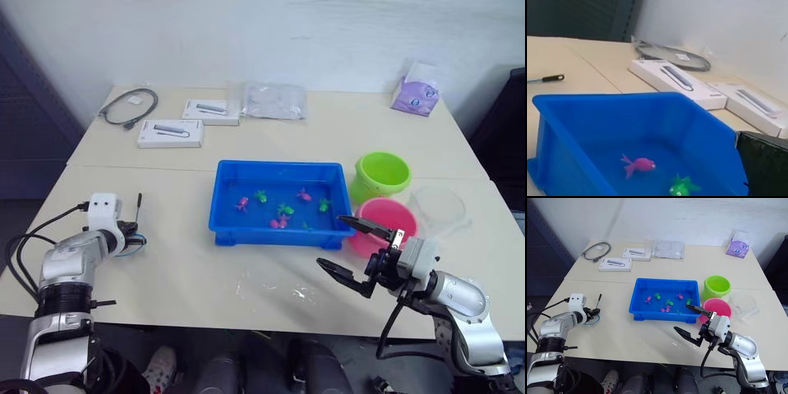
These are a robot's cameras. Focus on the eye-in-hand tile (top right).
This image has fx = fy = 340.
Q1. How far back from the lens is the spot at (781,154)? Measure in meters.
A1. Along the camera's viewing axis, the spot at (781,154) is 0.081 meters out.

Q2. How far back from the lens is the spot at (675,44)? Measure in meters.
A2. Along the camera's viewing axis, the spot at (675,44) is 1.083 meters out.

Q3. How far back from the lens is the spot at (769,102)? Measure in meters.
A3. Along the camera's viewing axis, the spot at (769,102) is 0.736 meters out.

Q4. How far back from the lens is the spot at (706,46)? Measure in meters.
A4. Along the camera's viewing axis, the spot at (706,46) is 0.988 meters out.

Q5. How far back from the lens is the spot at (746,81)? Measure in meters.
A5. Along the camera's viewing axis, the spot at (746,81) is 0.878 meters out.

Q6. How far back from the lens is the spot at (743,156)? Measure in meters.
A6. Along the camera's viewing axis, the spot at (743,156) is 0.101 meters out.

